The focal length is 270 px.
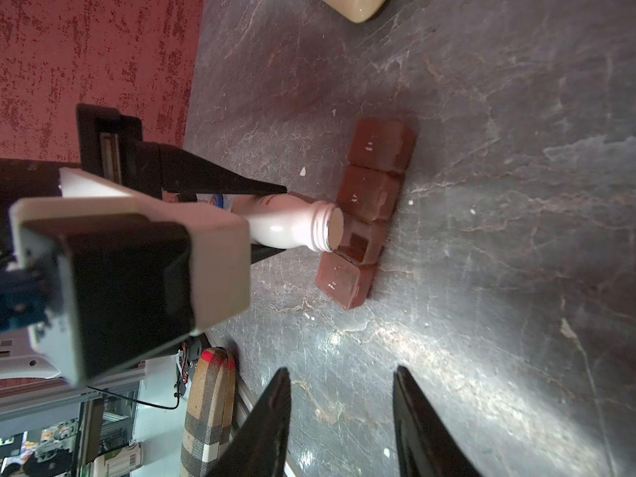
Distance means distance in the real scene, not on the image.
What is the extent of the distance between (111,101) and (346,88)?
2.055 feet

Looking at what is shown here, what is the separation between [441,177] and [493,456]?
0.134 meters

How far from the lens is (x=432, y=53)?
6.38 inches

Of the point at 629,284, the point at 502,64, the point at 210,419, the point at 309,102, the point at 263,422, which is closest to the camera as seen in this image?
the point at 263,422

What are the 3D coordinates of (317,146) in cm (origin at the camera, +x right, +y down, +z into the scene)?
(0.0, -8.0, 24.8)

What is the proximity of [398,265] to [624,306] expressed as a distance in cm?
10.0

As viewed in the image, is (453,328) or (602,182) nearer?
(602,182)

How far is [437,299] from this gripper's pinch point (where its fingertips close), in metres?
0.084

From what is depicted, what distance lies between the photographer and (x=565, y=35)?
111mm

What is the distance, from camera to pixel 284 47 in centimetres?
30.9

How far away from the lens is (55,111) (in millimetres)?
564

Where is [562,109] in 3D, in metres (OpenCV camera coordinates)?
(0.109, -0.054, 0.110)

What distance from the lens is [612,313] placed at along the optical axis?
0.095 meters

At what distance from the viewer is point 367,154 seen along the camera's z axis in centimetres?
16.7

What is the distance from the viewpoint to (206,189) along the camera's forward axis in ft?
0.491

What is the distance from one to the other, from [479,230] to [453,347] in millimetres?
61

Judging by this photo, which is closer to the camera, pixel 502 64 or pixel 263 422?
pixel 263 422

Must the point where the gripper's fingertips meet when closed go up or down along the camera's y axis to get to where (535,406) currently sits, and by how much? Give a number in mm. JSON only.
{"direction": "down", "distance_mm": 21}

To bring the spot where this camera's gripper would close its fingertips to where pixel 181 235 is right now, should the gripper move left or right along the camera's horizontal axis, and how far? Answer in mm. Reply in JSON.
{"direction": "left", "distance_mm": 40}

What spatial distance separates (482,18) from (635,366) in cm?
16.7

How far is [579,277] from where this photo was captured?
103 mm

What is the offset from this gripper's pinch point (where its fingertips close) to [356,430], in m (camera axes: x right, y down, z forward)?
(0.021, 0.078, 0.094)

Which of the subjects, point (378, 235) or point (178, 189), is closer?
point (178, 189)

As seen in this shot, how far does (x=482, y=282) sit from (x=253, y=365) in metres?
0.261

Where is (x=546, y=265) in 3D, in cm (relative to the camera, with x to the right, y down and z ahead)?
(10.1, 1.1, 11.2)

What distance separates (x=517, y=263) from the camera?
0.395 feet

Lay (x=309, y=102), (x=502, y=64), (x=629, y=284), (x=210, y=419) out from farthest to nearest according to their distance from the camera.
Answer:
1. (x=210, y=419)
2. (x=309, y=102)
3. (x=502, y=64)
4. (x=629, y=284)
